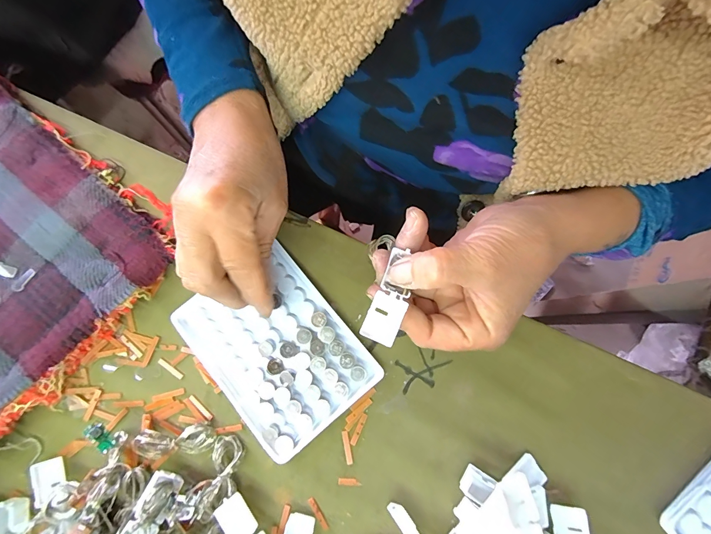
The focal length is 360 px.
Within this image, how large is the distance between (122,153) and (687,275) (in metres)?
0.62

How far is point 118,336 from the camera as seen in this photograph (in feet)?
0.85

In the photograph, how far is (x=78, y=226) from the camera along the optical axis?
0.26 meters

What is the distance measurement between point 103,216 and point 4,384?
5.06 inches

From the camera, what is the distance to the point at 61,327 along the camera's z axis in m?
0.25

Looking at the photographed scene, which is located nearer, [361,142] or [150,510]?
[150,510]

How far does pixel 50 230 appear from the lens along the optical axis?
25.8cm

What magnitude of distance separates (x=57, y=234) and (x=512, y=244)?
307 millimetres

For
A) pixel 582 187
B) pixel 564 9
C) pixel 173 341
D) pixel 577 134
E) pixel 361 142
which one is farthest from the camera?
pixel 361 142

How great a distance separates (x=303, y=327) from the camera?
0.826 feet

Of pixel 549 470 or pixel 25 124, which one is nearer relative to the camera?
pixel 549 470

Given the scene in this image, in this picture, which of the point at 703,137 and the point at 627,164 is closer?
the point at 703,137

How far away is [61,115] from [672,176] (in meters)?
0.44

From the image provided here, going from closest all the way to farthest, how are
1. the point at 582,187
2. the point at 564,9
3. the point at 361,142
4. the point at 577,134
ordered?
the point at 564,9 < the point at 577,134 < the point at 582,187 < the point at 361,142

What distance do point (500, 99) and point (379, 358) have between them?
0.616 feet

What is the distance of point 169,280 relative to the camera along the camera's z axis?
26.8 cm

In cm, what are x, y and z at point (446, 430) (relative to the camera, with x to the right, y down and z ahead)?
(6.2, 11.1, 24.3)

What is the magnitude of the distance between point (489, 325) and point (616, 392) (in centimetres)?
12.6

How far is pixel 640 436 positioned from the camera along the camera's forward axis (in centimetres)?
24.1

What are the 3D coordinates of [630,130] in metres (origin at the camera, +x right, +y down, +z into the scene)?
(0.160, -0.079, 0.207)

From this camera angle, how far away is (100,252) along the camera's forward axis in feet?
0.85

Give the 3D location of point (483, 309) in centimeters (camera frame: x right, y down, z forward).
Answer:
(7.3, 2.4, 20.3)

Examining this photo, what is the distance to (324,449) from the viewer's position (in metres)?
0.24
